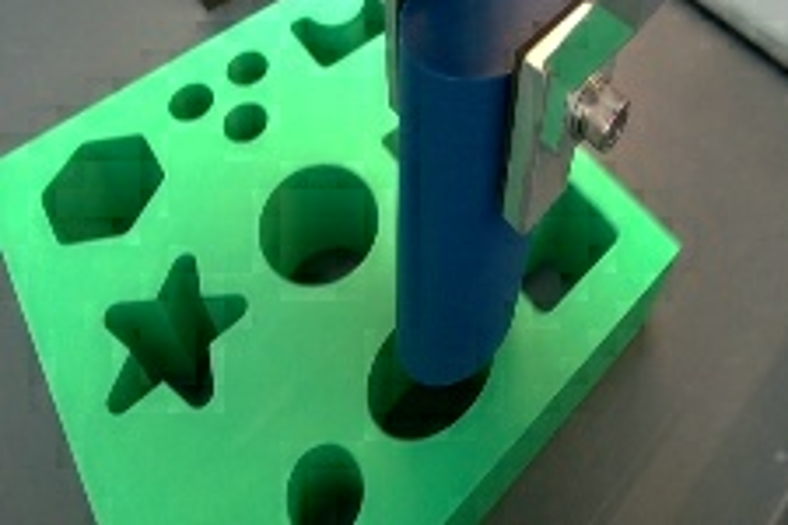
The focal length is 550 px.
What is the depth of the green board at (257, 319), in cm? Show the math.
Physical span: about 24.1 cm
Edges: (49, 134), (479, 516)
Apparent span = sqrt((479 - 49)^2 + (516 - 134)^2) = 575 px
Distance = focal length * physical span / apparent span = 550 * 24.1 / 575 = 23.1 cm
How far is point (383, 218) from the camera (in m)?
0.246
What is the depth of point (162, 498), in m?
0.187
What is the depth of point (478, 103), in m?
0.119
